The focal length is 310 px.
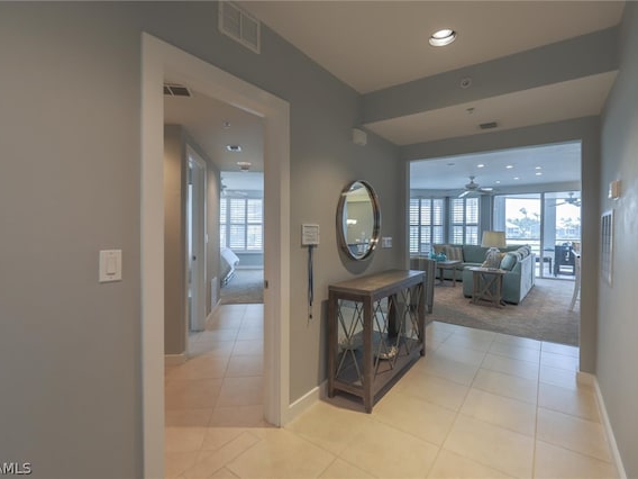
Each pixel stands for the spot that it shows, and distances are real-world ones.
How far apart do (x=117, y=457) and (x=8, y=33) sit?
1.64 metres

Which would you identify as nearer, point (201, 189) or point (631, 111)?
point (631, 111)

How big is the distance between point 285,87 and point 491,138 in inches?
89.7

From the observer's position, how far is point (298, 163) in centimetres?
219

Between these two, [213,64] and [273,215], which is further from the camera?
[273,215]

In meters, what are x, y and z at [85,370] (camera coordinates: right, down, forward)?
(-0.91, 0.51, 1.18)

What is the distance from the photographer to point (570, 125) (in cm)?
279

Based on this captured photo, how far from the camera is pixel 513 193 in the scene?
921 centimetres

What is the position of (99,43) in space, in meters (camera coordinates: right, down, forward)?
(-0.87, -0.77, 1.19)

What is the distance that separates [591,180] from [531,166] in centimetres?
451

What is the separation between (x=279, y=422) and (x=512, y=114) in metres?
3.05

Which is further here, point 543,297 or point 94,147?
point 543,297

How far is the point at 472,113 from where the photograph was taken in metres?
2.63

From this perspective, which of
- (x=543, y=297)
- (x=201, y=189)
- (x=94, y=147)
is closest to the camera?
(x=94, y=147)

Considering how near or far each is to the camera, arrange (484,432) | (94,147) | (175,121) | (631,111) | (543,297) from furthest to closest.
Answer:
(543,297), (175,121), (484,432), (631,111), (94,147)

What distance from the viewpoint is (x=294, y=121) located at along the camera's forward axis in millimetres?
2166

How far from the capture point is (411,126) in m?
2.99

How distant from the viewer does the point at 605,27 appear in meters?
1.94

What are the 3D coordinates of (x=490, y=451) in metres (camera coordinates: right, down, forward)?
(1.02, 1.26, 1.87)

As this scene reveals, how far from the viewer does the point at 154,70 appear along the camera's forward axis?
1.34 m

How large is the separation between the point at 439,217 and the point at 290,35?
31.7 feet

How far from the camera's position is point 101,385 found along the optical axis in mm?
1221

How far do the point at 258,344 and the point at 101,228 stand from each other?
269 cm
